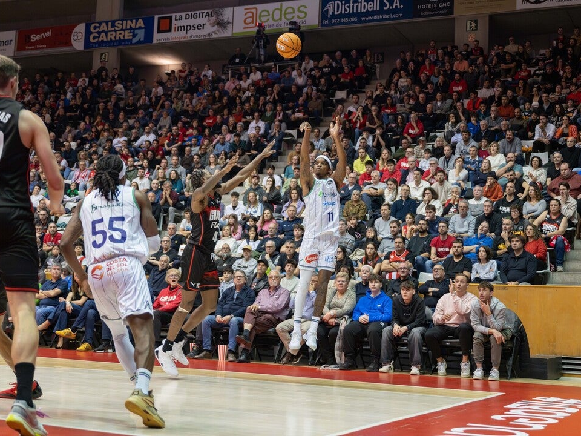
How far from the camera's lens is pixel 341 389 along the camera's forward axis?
7.40 m

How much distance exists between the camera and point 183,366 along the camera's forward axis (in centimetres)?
985

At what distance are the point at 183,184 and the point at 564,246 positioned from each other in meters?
9.36

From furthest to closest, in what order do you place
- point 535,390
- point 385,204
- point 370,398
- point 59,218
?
point 59,218 > point 385,204 > point 535,390 > point 370,398

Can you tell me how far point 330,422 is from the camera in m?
5.01

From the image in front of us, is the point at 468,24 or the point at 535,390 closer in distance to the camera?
the point at 535,390

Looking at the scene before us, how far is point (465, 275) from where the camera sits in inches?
405

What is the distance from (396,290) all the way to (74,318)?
236 inches

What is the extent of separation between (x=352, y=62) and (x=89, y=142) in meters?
8.60

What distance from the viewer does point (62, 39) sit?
26.6m

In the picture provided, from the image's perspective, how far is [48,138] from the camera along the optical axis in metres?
4.25

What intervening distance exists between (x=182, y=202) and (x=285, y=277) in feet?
17.7

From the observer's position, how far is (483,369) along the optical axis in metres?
10.1

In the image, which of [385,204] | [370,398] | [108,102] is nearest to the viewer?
[370,398]

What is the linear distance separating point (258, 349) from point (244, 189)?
22.5 ft

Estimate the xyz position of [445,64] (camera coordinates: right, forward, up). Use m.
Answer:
(4.13, 18.83, 4.10)

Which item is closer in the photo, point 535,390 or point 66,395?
point 66,395

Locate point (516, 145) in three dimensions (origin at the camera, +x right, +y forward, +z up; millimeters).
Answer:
(4723, 14739, 1524)

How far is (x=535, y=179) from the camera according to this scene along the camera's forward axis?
1313 cm

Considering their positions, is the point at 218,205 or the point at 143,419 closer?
the point at 143,419

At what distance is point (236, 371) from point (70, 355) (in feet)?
10.8

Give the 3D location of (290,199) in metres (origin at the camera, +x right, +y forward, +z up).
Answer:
(-0.01, 15.21, 0.40)

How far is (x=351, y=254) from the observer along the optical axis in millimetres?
12878
